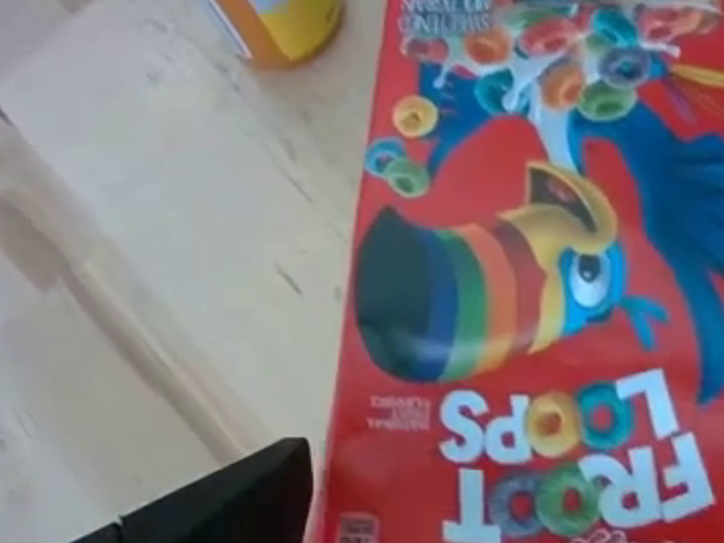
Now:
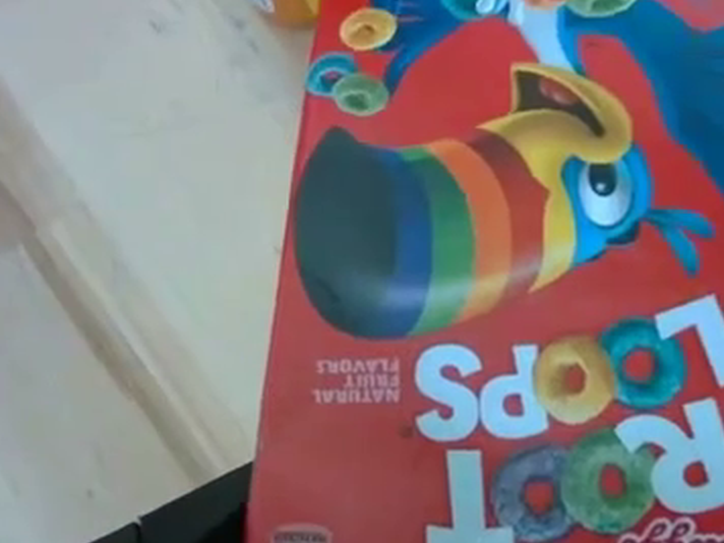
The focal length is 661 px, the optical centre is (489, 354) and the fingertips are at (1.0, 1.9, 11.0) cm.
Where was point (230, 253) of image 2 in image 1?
[235, 272]
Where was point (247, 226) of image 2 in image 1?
[247, 249]
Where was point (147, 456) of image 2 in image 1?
[183, 445]
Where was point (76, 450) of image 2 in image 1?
[124, 446]
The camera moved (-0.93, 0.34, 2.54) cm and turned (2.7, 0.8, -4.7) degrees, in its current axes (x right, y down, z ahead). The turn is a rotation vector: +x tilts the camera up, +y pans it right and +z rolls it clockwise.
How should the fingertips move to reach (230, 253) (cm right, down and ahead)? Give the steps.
Match in image 1: (235, 272)
Lens distortion: small
Without the rotation = (235, 272) rotated by (-2.7, -0.8, 4.7) degrees = (232, 282)
Shift in y = 282 − 253 = 29 px
Pixels from centre = 282 − 354 = -72 px
Depth = (focal length × move down − pixels from centre × move ahead) ÷ shift = (661 × 0.34 − (-72) × 2.54) ÷ 29 = (224.74 − (-182.88)) ÷ 29 = 407.62 ÷ 29 = 14.1 cm
Right of the camera = (x − centre x) × depth ÷ focal length = (230 − 489) × 14.1 ÷ 661 = -5.5 cm
Down from the camera = (y − centre y) × depth ÷ focal length = (253 − 354) × 14.1 ÷ 661 = -2.2 cm
From the fingertips = (right, down, depth) − fingertips = (-5.5, -2.2, 14.1) − (1.0, 1.9, 11.0) = (-6.5, -4.1, 3.1) cm
If I closed now, would that point be between the fingertips? no
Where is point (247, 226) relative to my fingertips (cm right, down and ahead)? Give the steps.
Match in image 1: (247, 249)
Lens distortion: small
Without the rotation = (247, 249) rotated by (-2.7, -0.8, 4.7) degrees = (246, 260)
Shift in y = 260 − 226 = 34 px
Pixels from centre = 260 − 354 = -94 px
Depth = (focal length × move down − pixels from centre × move ahead) ÷ shift = (661 × 0.34 − (-94) × 2.54) ÷ 34 = (224.74 − (-238.76)) ÷ 34 = 463.5 ÷ 34 = 13.6 cm
Right of the camera = (x − centre x) × depth ÷ focal length = (247 − 489) × 13.6 ÷ 661 = -5.0 cm
Down from the camera = (y − centre y) × depth ÷ focal length = (226 − 354) × 13.6 ÷ 661 = -2.6 cm
From the fingertips = (right, down, depth) − fingertips = (-5.0, -2.6, 13.6) − (1.0, 1.9, 11.0) = (-6.0, -4.5, 2.6) cm
If I closed now, would that point be between the fingertips? no
